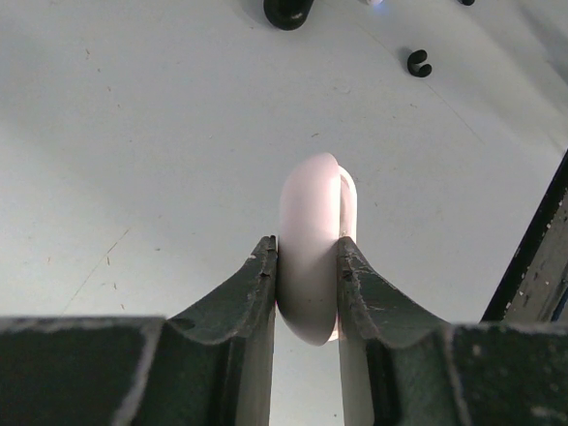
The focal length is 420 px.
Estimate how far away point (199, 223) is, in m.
0.326
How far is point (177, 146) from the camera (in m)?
0.326
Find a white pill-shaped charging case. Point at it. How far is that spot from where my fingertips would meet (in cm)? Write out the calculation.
Where the fingertips would meet: at (310, 247), depth ≈ 14.9 cm
White pill-shaped charging case: at (318, 196), depth ≈ 13.6 cm
Ahead = object depth - fingertip depth = 13.6 - 14.9 = -1.3 cm
Right of the fingertips ≈ 0.3 cm
Down from the fingertips ≈ -1.8 cm
Distance = √(ahead² + right² + down²) = √((-1.3)² + 0.3² + (-1.8)²) = 2.2 cm
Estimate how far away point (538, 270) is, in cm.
44.0
